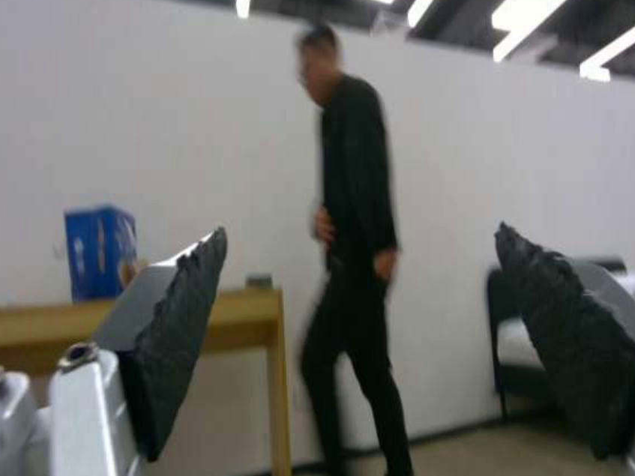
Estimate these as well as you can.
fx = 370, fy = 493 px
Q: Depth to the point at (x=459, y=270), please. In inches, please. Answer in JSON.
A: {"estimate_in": 89.6}
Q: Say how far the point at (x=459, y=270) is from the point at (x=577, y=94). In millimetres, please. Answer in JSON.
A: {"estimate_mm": 1509}
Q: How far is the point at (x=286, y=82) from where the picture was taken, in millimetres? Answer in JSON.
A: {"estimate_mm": 2036}
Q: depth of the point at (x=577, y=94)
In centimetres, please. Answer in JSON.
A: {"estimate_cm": 268.8}
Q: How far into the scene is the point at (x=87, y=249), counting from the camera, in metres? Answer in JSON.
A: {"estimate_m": 1.399}
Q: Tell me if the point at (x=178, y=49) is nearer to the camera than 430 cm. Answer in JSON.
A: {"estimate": true}
